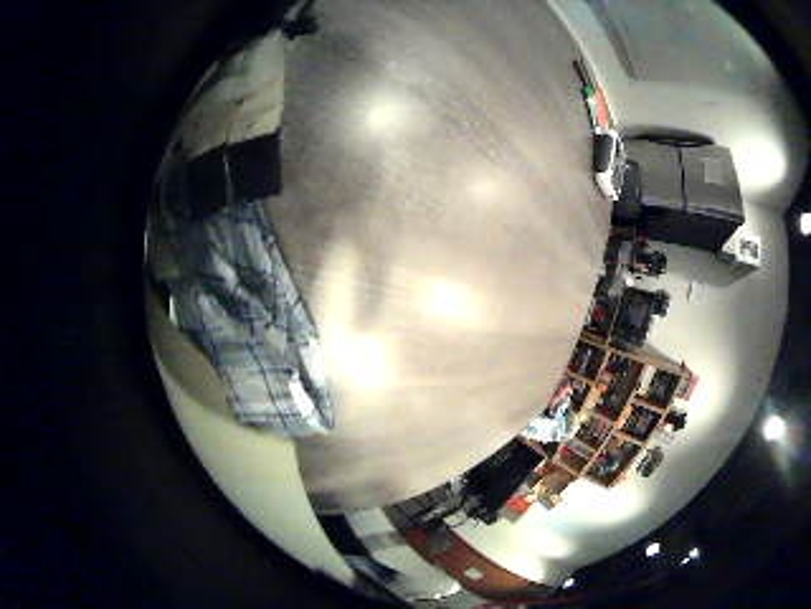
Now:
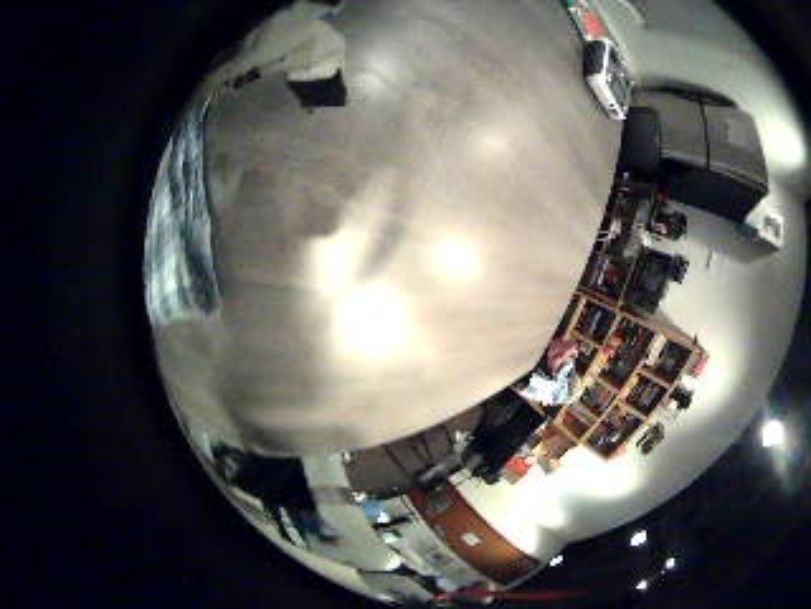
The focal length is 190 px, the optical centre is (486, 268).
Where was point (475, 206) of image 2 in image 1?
[523, 307]
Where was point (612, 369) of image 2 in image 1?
[605, 402]
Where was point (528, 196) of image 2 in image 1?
[552, 288]
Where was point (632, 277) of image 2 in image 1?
[618, 316]
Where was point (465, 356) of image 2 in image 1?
[502, 410]
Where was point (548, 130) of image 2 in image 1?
[567, 234]
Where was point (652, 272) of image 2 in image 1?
[636, 309]
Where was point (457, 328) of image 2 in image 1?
[502, 391]
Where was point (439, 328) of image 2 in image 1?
[492, 393]
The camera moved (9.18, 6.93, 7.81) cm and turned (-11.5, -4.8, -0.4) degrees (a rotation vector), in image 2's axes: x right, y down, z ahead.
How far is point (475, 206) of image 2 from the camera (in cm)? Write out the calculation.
Match in image 1: (523, 307)
Lens distortion: small
With the camera's turn undone = (523, 307) rotated by (11.5, 4.8, 0.4) degrees = (539, 269)
Disparity in x = 539 - 475 = 64 px
Pixels from centre = 539 - 486 = 53 px
Depth = (focal length · move right - pixels from centre · move ahead) / disparity = (190 · 9.18 - 53 · 7.81) / 64 = (1744.2 - 413.93) / 64 = 1330.27 / 64 = 20.8 cm
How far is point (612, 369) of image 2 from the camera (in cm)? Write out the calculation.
Match in image 1: (605, 402)
Lens distortion: too large to triangulate
Depth ≈ 160.0 cm
